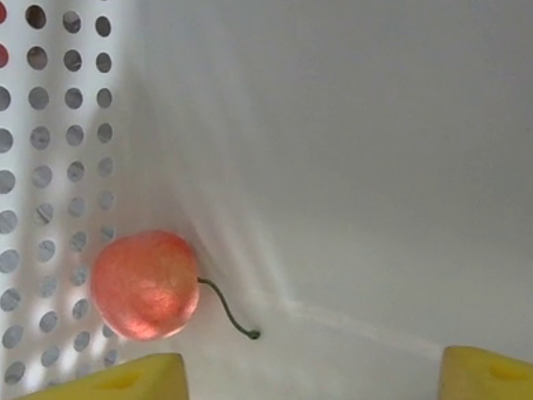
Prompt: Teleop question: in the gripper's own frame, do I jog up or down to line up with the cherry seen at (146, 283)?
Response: down

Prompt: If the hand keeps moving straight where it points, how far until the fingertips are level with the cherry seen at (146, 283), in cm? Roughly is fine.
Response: 10 cm

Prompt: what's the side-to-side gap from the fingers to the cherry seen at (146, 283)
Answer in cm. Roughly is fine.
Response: left: 6 cm

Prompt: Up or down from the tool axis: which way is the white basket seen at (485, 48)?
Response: up

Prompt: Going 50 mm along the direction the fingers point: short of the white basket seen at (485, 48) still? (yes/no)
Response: yes

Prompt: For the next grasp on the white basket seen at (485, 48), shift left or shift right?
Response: right

